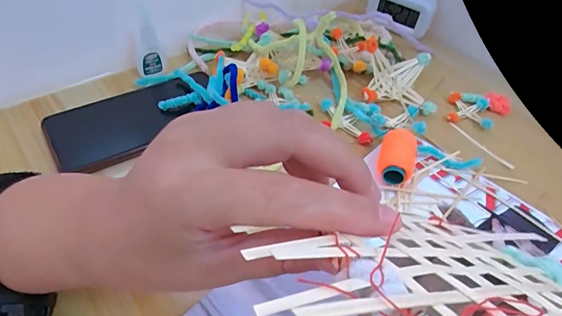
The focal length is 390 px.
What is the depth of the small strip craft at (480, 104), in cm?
43.0
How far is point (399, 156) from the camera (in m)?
0.330
